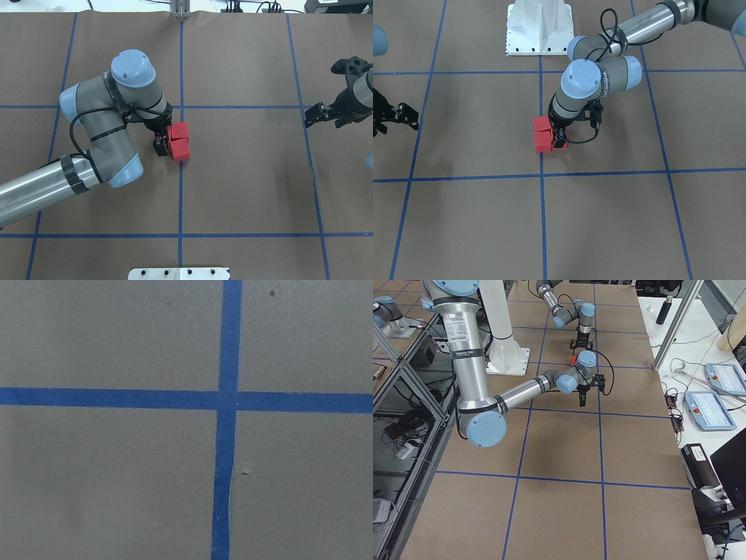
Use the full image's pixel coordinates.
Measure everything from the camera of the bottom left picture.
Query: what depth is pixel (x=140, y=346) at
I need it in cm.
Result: 26.0 cm.
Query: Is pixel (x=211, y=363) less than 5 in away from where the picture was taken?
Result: No.
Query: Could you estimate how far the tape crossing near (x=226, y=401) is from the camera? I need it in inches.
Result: 10.1 in.
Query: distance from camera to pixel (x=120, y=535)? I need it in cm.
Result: 25.4 cm.
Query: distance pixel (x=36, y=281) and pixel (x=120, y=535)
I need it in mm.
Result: 152 mm.
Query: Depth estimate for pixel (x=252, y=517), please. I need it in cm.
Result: 25.1 cm.
